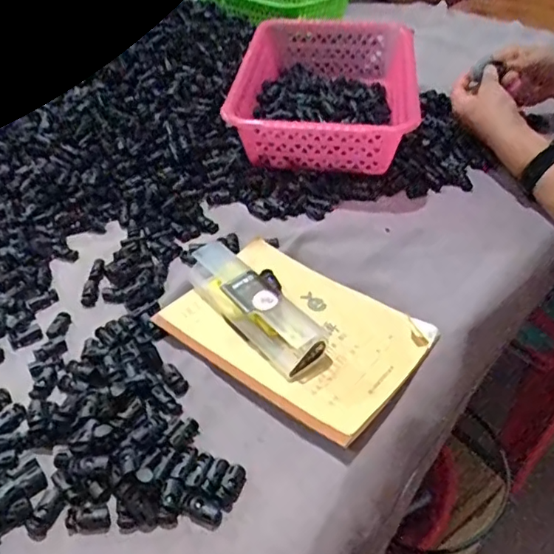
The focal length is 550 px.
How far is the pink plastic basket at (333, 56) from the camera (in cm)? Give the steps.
Endpoints: (221, 108), (420, 108)
Actual span ≈ 26.1 cm
Span in the image = 420 − 221 = 199 px
Distance = focal length × actual span ÷ span in the image = 550 × 26.1 ÷ 199 = 72.1 cm
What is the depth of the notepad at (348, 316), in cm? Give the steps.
Endpoints: (189, 289), (377, 415)
Actual span ≈ 19.7 cm
Span in the image = √((377 − 189)² + (415 − 289)²) = 226 px
Distance = focal length × actual span ÷ span in the image = 550 × 19.7 ÷ 226 = 47.9 cm
